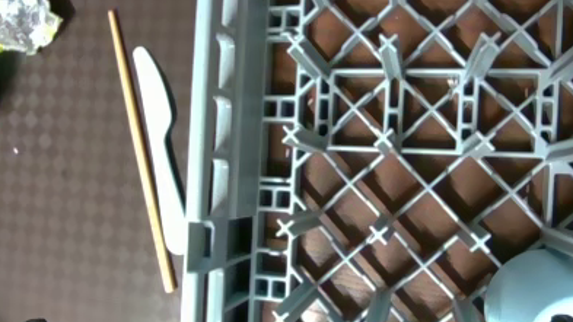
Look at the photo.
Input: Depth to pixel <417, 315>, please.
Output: 32.9 cm
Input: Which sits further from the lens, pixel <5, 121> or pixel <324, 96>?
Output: Pixel <5, 121>
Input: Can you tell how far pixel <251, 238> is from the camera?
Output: 35.8 cm
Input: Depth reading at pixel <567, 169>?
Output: 29.9 cm
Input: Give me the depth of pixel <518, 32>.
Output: 30.5 cm
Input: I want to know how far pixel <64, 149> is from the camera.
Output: 41.7 cm
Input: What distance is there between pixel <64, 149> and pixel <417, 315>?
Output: 32.2 cm
